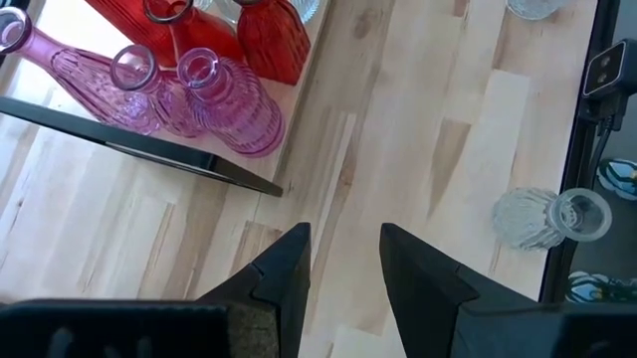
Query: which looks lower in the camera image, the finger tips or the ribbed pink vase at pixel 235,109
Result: the finger tips
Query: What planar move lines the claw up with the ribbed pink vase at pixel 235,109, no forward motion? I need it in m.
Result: 0.076 left and 0.023 up
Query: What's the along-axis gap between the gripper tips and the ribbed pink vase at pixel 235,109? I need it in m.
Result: 0.153
